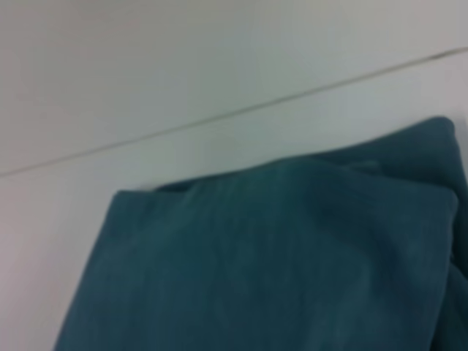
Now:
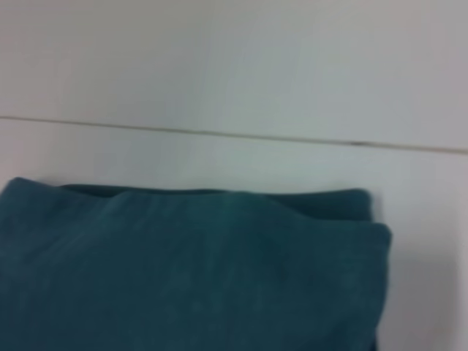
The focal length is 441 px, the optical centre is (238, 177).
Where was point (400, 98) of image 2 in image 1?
out of view
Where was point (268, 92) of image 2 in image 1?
[328, 35]
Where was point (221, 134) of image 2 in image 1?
[291, 93]
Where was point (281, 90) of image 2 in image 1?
[341, 28]
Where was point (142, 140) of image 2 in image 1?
[220, 124]
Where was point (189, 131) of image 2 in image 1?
[261, 101]
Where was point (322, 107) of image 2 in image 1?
[390, 29]
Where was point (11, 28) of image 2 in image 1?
[88, 66]
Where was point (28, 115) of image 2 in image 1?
[121, 136]
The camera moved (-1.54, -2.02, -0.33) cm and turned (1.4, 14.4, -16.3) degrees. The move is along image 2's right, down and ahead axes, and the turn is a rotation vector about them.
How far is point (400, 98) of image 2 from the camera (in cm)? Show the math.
In image 1: out of view, so can't triangulate
Depth by eye ≈ 33.1 cm
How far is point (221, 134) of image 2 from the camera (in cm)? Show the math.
In image 1: (291, 93)
Lens distortion: small
With the camera's turn undone = (291, 93) rotated by (-1.4, -14.4, 16.3) degrees = (201, 107)
Disparity in y = 107 - 134 = -27 px
Pixels from centre = 107 - 177 = -70 px
Depth = (focal length · move down - pixels from centre · move ahead) / disparity = (441 · (-2.02) - (-70) · (-0.33)) / (-27) = (-890.82 - 23.1) / (-27) = -913.92 / (-27) = 33.8 cm
